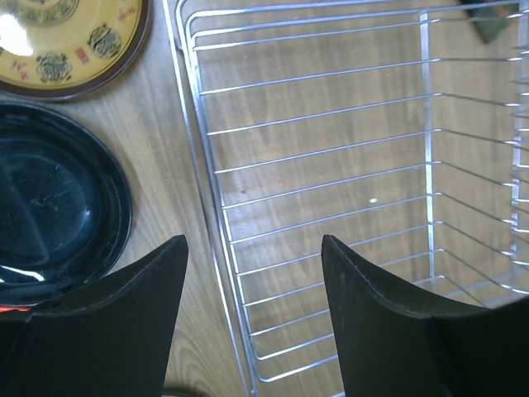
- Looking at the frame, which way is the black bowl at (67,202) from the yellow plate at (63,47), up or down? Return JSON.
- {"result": "down"}
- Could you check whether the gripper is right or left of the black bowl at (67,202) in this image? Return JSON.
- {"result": "right"}
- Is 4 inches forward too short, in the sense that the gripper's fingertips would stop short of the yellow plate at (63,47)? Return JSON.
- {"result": true}
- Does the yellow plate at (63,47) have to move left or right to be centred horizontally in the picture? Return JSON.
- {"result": "right"}
